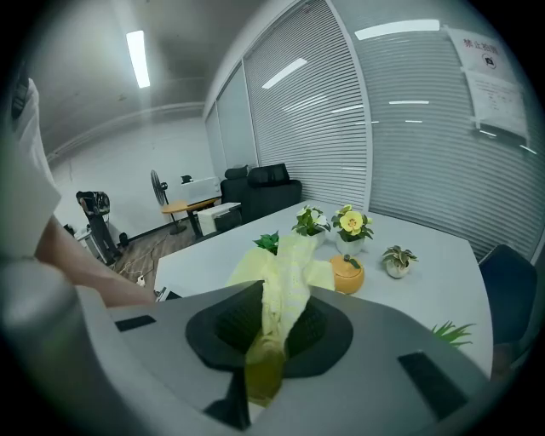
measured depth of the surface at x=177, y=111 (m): 2.172
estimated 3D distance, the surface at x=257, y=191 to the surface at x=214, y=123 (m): 2.292
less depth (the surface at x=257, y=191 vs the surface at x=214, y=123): surface at x=257, y=191
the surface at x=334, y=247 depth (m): 0.419
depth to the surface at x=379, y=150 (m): 0.502
